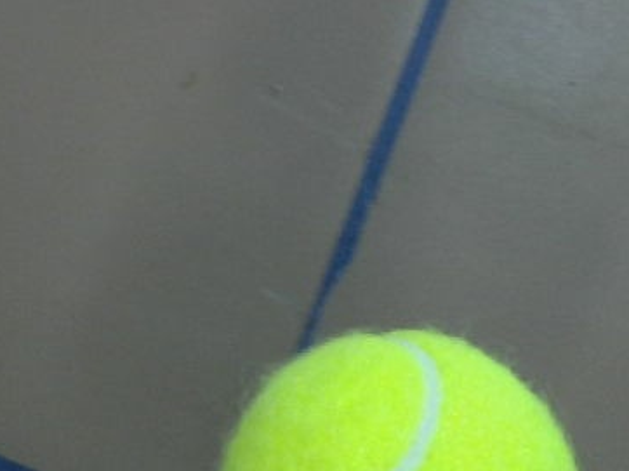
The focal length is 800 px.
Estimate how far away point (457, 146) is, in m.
0.390
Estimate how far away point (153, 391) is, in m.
0.372
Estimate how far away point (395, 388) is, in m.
0.148
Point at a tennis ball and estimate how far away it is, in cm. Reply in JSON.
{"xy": [397, 442], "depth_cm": 14.0}
